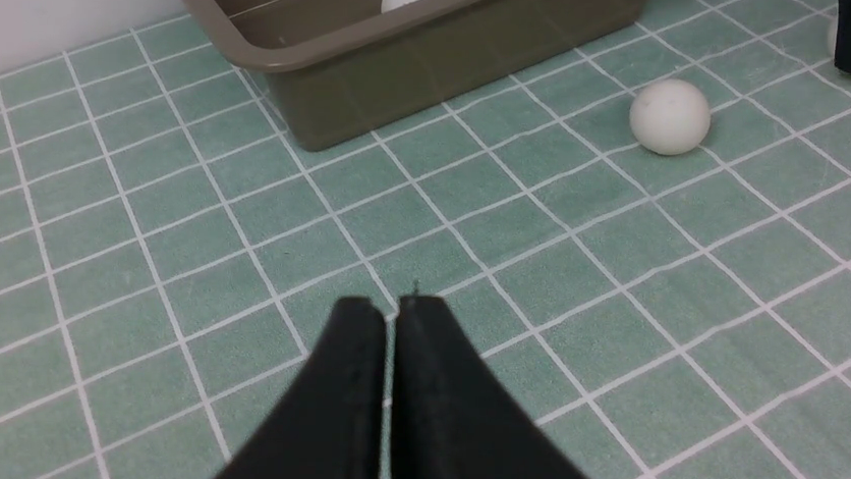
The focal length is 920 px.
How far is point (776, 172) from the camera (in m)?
0.481
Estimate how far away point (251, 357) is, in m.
0.427
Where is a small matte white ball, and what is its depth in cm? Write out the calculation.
Position in the image: (670, 106)
Opposite edges: (634, 135), (706, 99)
Size in the image = √((706 - 634)² + (135 - 99)²) = 80 px
Physical size ≈ 4.1 cm
Distance = focal length × physical size / size in the image = 920 × 4.1 / 80 = 47.1 cm
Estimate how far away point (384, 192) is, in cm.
50.2
